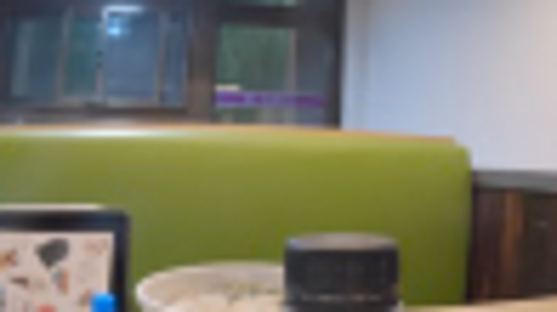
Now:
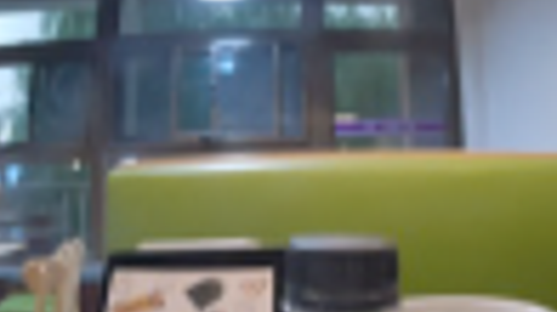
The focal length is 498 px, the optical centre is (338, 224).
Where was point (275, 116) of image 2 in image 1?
[157, 83]
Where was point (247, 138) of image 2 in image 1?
[128, 105]
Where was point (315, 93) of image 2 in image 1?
[198, 63]
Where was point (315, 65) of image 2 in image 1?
[201, 35]
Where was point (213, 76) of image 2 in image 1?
[101, 41]
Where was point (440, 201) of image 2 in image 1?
[295, 175]
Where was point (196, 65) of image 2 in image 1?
[86, 29]
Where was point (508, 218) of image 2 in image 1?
[362, 195]
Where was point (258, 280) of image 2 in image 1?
[99, 241]
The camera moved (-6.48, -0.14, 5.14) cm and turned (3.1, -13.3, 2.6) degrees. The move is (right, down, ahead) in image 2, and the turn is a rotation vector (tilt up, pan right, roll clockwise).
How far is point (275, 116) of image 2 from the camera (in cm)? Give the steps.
Same point in image 1: (157, 83)
Lens distortion: too large to triangulate
Depth ~ 296.9 cm
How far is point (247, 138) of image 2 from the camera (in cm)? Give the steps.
Same point in image 1: (128, 105)
Lens distortion: too large to triangulate
Depth ~ 295.2 cm
